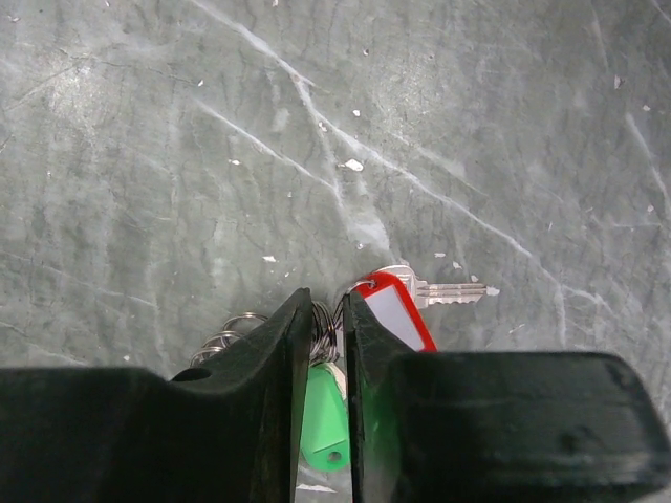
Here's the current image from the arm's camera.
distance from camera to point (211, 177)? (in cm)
15.2 centimeters

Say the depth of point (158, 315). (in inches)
6.1 inches

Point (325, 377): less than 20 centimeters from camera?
yes

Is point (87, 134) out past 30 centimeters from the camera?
no

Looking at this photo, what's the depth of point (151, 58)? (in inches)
5.6 inches

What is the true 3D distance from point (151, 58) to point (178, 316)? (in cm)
9.3 centimeters

